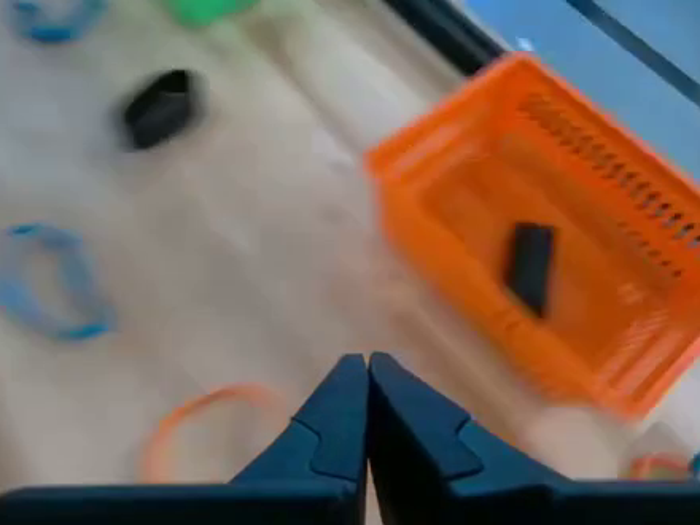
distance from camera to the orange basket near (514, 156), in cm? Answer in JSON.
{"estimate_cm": 29.2}

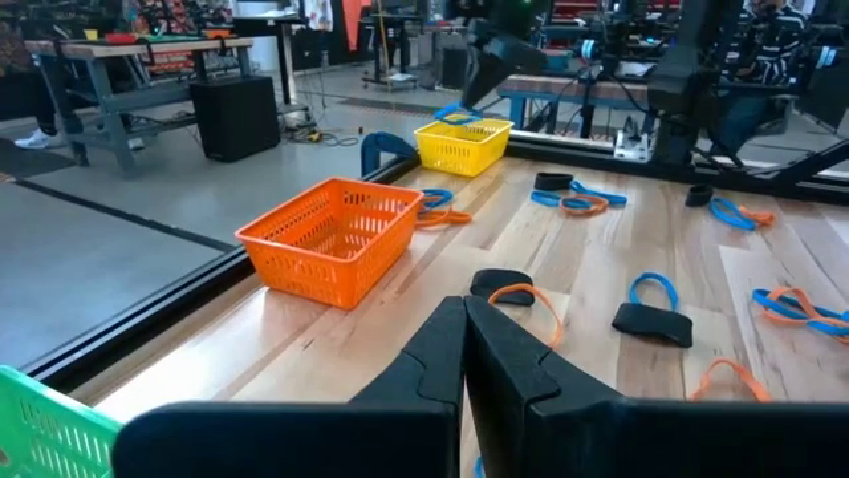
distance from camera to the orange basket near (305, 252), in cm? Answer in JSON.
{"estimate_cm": 32.5}

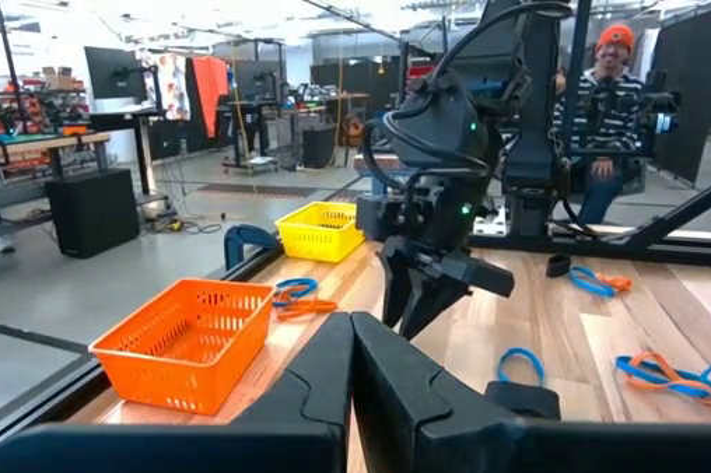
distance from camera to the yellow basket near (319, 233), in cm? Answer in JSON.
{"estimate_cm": 66.9}

